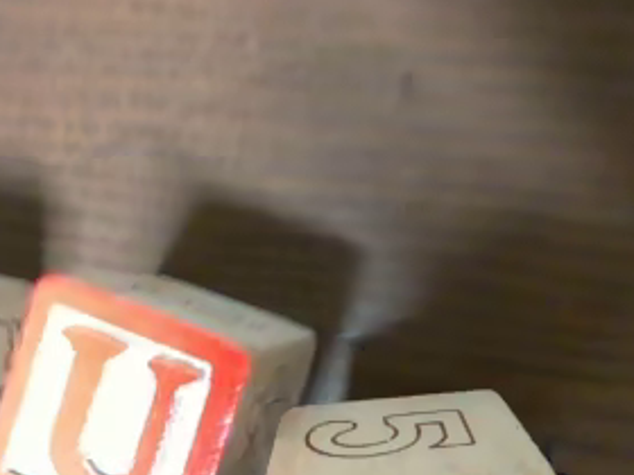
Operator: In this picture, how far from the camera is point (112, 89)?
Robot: 12.9 centimetres.
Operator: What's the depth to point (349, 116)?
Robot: 11.8 centimetres.
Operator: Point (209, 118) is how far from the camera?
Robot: 12.4 centimetres.
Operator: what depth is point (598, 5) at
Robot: 10.9 centimetres.
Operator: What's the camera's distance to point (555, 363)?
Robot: 10.7 centimetres.
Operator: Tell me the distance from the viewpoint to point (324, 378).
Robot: 11.6 centimetres.
